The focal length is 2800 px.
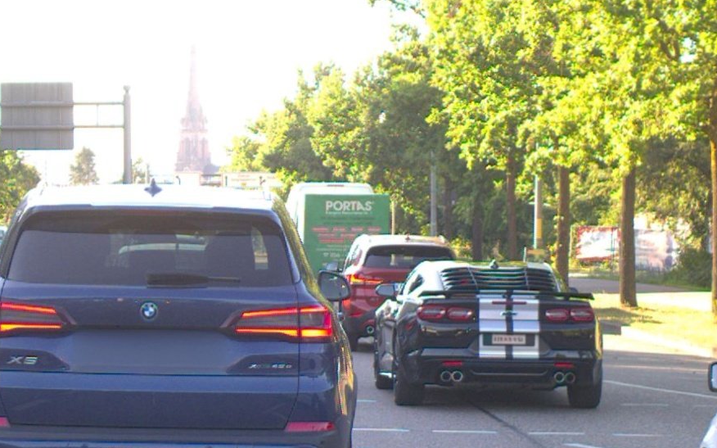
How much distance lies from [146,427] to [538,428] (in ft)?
37.7

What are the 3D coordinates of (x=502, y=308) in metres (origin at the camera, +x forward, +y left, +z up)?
(24.71, -1.26, -0.73)

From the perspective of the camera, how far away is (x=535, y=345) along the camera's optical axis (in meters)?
24.6

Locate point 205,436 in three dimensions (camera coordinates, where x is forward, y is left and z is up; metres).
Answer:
(12.21, 0.67, -0.92)

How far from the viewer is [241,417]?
12.3 m

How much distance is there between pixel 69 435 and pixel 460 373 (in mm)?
12738

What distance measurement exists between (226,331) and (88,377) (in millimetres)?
637

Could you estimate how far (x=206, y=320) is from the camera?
1222 centimetres

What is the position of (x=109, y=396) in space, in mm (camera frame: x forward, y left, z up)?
(12172, 1086, -748)

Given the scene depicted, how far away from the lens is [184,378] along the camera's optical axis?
12248 millimetres

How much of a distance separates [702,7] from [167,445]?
106 feet

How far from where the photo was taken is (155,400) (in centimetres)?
1216

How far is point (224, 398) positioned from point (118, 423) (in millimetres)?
476

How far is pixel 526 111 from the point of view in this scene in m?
65.3

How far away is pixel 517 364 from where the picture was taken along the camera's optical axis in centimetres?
2452

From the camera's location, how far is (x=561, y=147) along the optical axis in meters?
64.0

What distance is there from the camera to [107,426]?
1222 centimetres
